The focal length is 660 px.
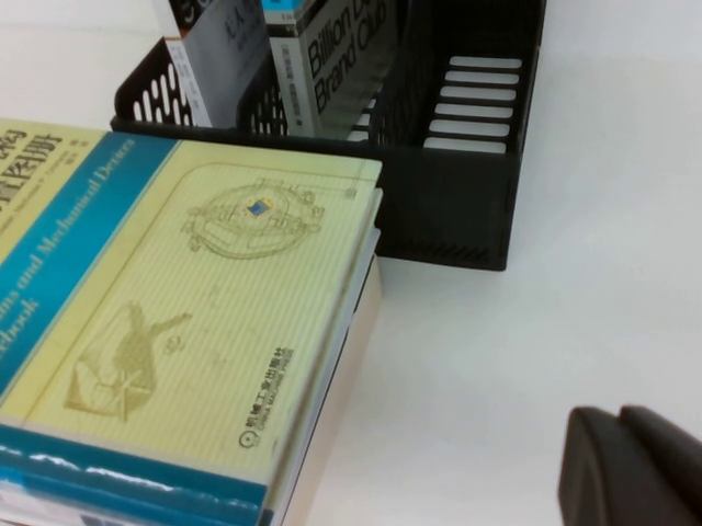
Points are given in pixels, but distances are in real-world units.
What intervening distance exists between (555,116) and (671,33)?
0.412 feet

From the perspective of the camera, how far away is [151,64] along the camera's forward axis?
0.44 m

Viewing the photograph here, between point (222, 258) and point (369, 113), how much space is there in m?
0.28

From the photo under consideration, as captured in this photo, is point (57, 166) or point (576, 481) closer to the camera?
point (576, 481)

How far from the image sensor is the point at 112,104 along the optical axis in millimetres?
567

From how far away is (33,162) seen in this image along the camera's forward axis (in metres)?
0.35

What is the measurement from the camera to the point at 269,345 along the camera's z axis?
0.26 m

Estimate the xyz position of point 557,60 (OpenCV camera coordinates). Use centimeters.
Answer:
(17.6, -18.3, 56.3)

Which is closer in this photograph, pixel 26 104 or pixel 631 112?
pixel 631 112

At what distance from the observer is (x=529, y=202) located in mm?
458

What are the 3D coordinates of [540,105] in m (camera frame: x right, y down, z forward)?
(0.151, -0.136, 0.526)

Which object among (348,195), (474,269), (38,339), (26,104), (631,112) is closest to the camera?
(38,339)

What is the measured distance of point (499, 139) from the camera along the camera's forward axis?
0.50m

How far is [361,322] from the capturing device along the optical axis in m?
0.38

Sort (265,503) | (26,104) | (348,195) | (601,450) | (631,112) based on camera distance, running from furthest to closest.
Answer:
1. (26,104)
2. (631,112)
3. (348,195)
4. (265,503)
5. (601,450)

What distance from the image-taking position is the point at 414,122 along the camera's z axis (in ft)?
1.60

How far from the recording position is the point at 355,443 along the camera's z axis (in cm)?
35.2

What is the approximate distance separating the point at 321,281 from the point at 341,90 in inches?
9.76

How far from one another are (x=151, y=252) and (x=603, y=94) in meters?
0.39

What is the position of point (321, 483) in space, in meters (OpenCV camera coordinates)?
(-0.013, 0.105, 0.340)

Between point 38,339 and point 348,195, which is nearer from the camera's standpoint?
point 38,339

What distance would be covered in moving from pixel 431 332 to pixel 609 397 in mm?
102

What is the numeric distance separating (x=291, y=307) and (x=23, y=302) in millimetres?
115
